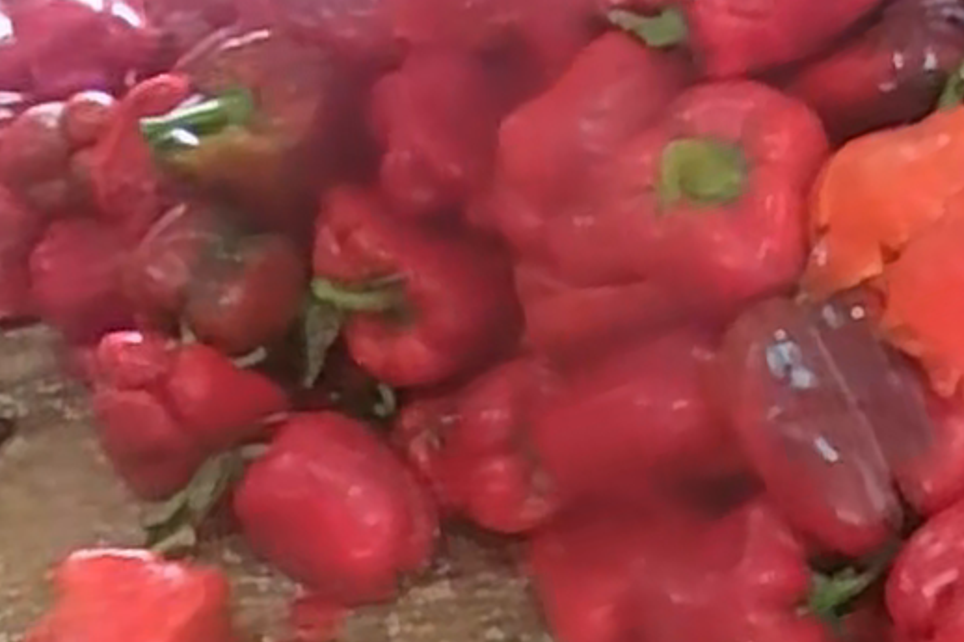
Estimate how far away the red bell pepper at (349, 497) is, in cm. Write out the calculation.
Opposite edges: (265, 442), (418, 575)
Physical size ~ 10.2 cm
Size in pixels = sqrt((418 - 265)**2 + (575 - 442)**2) = 203 px
Focal length ~ 1420 px
Depth = focal length * physical size / size in pixels = 1420 * 10.2 / 203 = 71.3 cm
